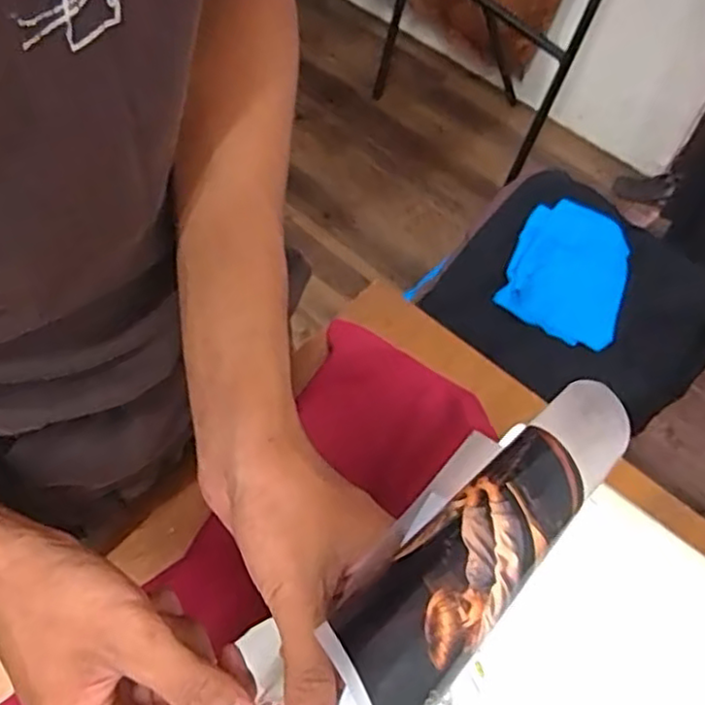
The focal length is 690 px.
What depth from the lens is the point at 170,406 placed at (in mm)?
434

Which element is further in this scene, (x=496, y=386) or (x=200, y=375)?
(x=496, y=386)

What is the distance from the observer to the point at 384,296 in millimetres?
761

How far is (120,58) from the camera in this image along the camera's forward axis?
0.241 meters

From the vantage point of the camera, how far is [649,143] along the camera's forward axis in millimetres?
1936

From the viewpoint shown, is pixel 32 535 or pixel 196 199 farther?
pixel 196 199

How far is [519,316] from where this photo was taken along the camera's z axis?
0.989m

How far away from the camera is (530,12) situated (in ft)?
5.903

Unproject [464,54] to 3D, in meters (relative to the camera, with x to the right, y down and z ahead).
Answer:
(0.341, -0.905, 2.091)

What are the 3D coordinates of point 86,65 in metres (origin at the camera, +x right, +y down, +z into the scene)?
(-0.089, -0.096, 0.231)

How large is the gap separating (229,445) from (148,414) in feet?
0.472

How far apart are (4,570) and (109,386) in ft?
0.362

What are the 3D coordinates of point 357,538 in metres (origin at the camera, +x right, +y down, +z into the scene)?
(0.002, 0.084, 0.310)

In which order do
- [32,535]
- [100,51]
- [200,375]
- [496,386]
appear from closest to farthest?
[100,51], [32,535], [200,375], [496,386]

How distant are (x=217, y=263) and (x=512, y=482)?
0.558 ft

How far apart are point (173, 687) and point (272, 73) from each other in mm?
291

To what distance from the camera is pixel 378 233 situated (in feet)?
6.128

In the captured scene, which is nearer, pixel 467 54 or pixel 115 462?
pixel 115 462

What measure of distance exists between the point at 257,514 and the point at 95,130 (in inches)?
6.37

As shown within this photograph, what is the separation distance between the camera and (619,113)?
194.5cm

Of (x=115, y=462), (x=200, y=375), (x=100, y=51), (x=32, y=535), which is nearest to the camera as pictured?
(x=100, y=51)

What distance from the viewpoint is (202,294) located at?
1.082 feet

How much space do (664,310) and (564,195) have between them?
243mm
